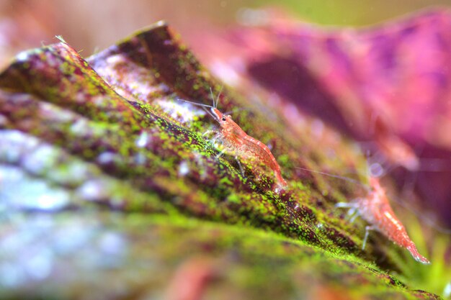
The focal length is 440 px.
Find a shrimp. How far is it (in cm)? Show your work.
Location: (378, 216)
Opposite edges: (297, 167), (429, 262)
Size in the image = sqrt((429 - 297)**2 + (262 - 167)**2) = 163 px
True size ~ 2.9 cm
Distance = focal length * true size / size in the image = 440 * 2.9 / 163 = 7.8 cm
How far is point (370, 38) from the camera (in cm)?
8.5
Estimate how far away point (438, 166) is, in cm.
8.5
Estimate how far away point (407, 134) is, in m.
0.09
